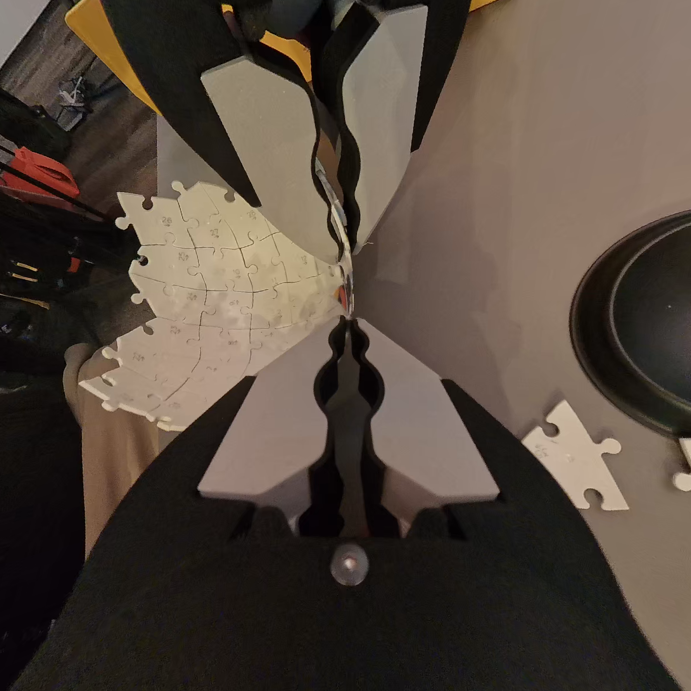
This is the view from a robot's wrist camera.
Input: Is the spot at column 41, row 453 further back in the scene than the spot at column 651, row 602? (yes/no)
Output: yes
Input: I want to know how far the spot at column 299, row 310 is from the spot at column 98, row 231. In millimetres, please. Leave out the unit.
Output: 1745
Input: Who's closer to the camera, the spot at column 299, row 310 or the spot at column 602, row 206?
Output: spot at column 602, row 206
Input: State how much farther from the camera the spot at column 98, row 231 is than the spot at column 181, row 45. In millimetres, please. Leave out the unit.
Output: 1371
